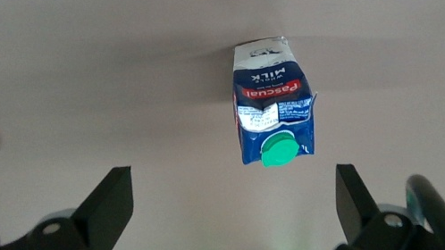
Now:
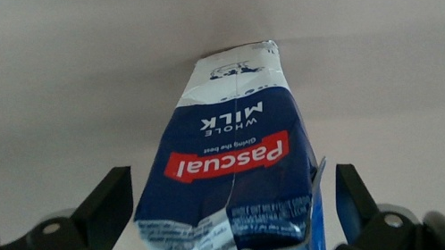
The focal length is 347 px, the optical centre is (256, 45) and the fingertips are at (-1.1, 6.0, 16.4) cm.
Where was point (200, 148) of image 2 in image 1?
[254, 87]
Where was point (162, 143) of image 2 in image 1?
[234, 84]
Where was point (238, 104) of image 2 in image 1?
[270, 69]
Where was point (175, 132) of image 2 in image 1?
[239, 80]
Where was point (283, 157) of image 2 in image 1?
[298, 88]
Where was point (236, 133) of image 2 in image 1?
[272, 81]
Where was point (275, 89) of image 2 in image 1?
[290, 62]
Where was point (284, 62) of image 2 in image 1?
[290, 51]
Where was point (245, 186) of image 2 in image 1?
[281, 97]
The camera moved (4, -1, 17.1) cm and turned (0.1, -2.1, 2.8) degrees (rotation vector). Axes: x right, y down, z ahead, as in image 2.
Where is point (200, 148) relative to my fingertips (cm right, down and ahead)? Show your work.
Match in image 1: (254, 87)
Lens distortion: small
Corrected for the turn = (254, 87) rotated by (-0.1, 2.1, -2.8) degrees = (269, 87)
Shift in x = 269 - 200 = 69 px
Pixels from centre = 269 - 256 = 13 px
Depth = (focal length * move right - pixels from centre * move ahead) / shift = (347 * 4 - 13 * 17.1) / 69 = (1388 - 222.3) / 69 = 1165.7 / 69 = 16.9 cm
Right of the camera = (x - centre x) * depth / focal length = (200 - 256) * 16.9 / 347 = -2.7 cm
Down from the camera = (y - centre y) * depth / focal length = (148 - 45) * 16.9 / 347 = 5.0 cm
Offset = (right, down, depth) - fingertips = (-2.7, 5.0, 16.9) - (-1.1, 6.0, 16.4) = (-1.6, -1.0, 0.5) cm
Between the fingers? maybe
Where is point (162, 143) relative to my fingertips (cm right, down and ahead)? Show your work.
Match in image 1: (234, 84)
Lens distortion: small
Corrected for the turn = (234, 84) rotated by (-0.1, 2.1, -2.8) degrees = (249, 85)
Shift in x = 249 - 162 = 87 px
Pixels from centre = 249 - 256 = -7 px
Depth = (focal length * move right - pixels from centre * move ahead) / shift = (347 * 4 - (-7) * 17.1) / 87 = (1388 - (-119.7)) / 87 = 1507.7 / 87 = 17.3 cm
Right of the camera = (x - centre x) * depth / focal length = (162 - 256) * 17.3 / 347 = -4.7 cm
Down from the camera = (y - centre y) * depth / focal length = (143 - 45) * 17.3 / 347 = 4.9 cm
Offset = (right, down, depth) - fingertips = (-4.7, 4.9, 17.3) - (-1.1, 6.0, 16.4) = (-3.6, -1.1, 0.9) cm
Between the fingers? maybe
